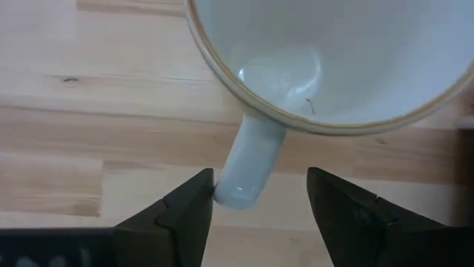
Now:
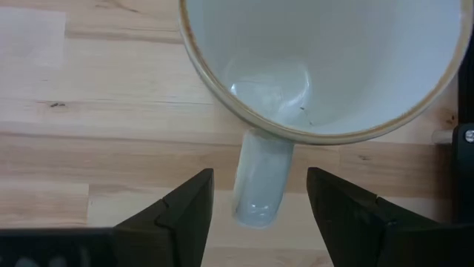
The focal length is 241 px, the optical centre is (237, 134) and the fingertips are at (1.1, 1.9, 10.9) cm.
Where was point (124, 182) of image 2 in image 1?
[136, 160]
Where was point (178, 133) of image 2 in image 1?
[190, 111]
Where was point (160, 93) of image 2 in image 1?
[170, 69]
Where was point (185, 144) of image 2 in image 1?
[197, 123]
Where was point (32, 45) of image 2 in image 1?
[42, 17]
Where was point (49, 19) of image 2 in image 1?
out of view
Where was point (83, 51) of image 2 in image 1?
[94, 25]
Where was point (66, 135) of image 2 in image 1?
[78, 110]
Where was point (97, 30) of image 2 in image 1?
[108, 3]
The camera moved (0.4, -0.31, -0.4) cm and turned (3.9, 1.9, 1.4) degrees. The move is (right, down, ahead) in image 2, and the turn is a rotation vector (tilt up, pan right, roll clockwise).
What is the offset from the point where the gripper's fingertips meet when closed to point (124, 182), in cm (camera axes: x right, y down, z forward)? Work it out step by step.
In image 1: (136, 160)
Lens distortion: small
Corrected for the turn = (136, 160) rotated by (-3.9, -1.9, -1.4) degrees = (126, 180)
Parallax in x = 126 - 124 = 2 px, too small to triangulate
Depth ≈ 18.4 cm
Right of the camera ≈ -8.8 cm
Down from the camera ≈ 3.7 cm
Offset = (right, down, depth) - fingertips = (-8.8, 3.7, 18.4) - (1.1, 1.9, 10.9) = (-9.9, 1.8, 7.5) cm
Would the fingertips close on that exact spot? no
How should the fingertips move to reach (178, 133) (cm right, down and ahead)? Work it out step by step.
In image 1: (190, 111)
Lens distortion: small
Corrected for the turn = (190, 111) rotated by (-3.9, -1.9, -1.4) degrees = (182, 129)
Parallax in x = 182 - 178 = 4 px, too small to triangulate
Depth ≈ 18.7 cm
Right of the camera = (x - centre x) × depth / focal length = (178 - 237) × 18.7 / 241 = -4.6 cm
Down from the camera = (y - centre y) × depth / focal length = (133 - 134) × 18.7 / 241 = -0.1 cm
Offset = (right, down, depth) - fingertips = (-4.6, -0.1, 18.7) - (1.1, 1.9, 10.9) = (-5.7, -2.0, 7.8) cm
Would the fingertips close on that exact spot? no
